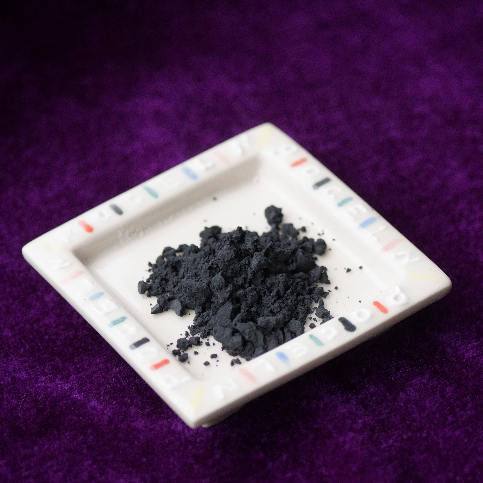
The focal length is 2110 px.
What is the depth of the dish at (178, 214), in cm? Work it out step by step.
Edges: (22, 249), (449, 290)
Real span: about 11.1 cm
Apparent span = sqrt((449 - 22)^2 + (290 - 249)^2) = 429 px
Depth = focal length * real span / apparent span = 2110 * 11.1 / 429 = 54.6 cm
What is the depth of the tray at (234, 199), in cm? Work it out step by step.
Edges: (25, 247), (449, 290)
Real span: about 11.0 cm
Apparent span = sqrt((449 - 25)^2 + (290 - 247)^2) = 426 px
Depth = focal length * real span / apparent span = 2110 * 11.0 / 426 = 54.5 cm
